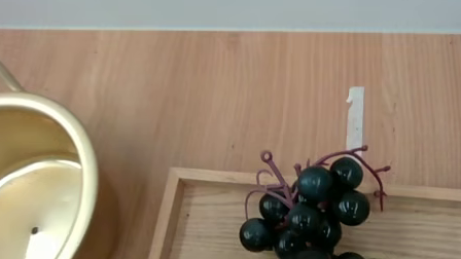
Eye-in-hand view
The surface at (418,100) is 0.000 m above the work surface.
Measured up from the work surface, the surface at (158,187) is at 0.000 m.
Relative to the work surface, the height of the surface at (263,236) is 0.045 m.
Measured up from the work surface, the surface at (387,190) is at 0.022 m.
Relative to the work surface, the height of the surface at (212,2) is 0.031 m.
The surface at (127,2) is 0.032 m above the work surface.
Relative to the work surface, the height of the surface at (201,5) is 0.028 m.
